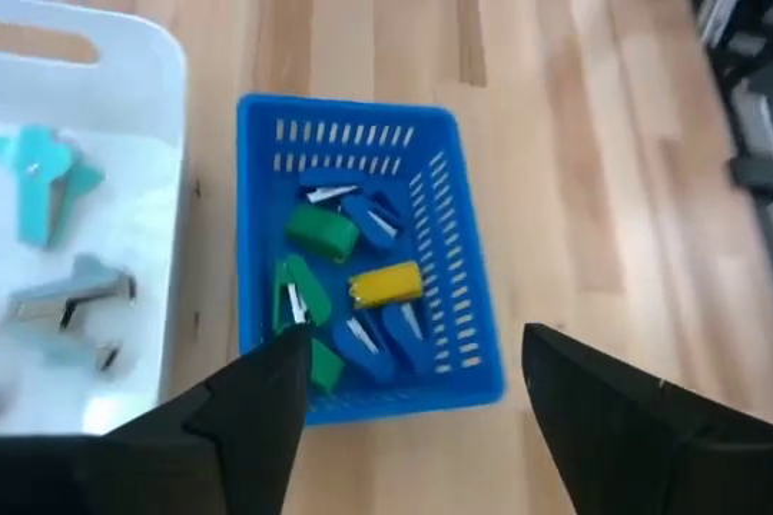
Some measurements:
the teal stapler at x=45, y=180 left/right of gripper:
Left.
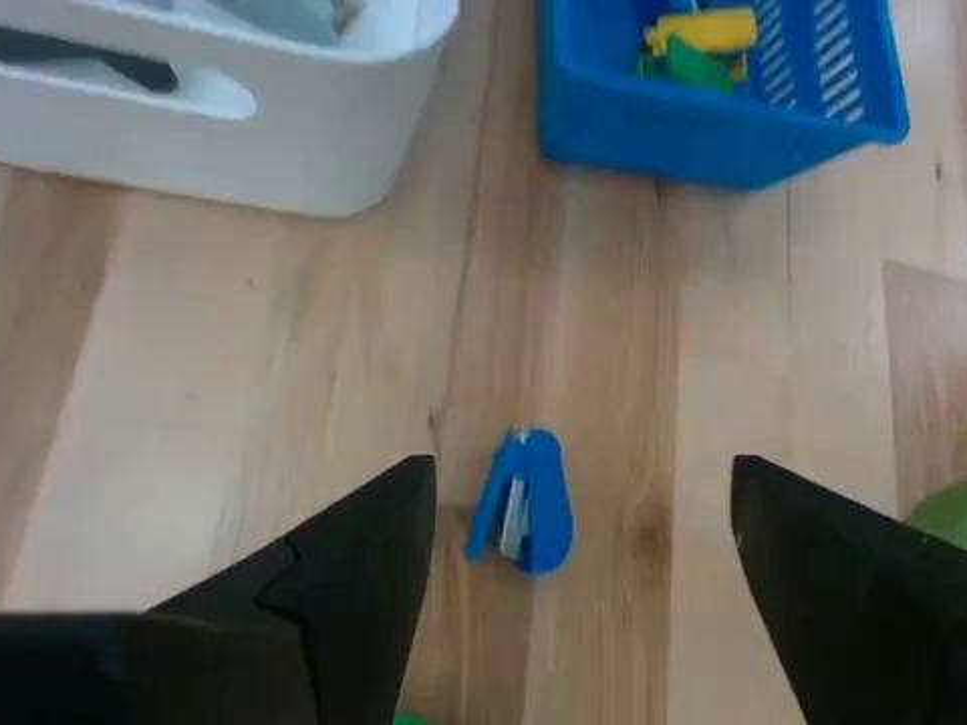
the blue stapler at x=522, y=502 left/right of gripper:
Left.
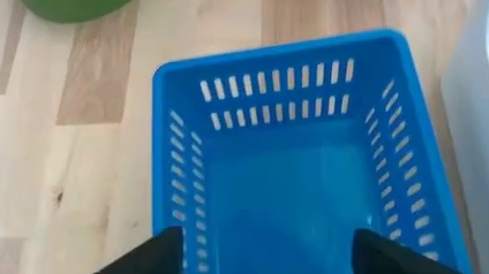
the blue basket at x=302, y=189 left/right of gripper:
Right.
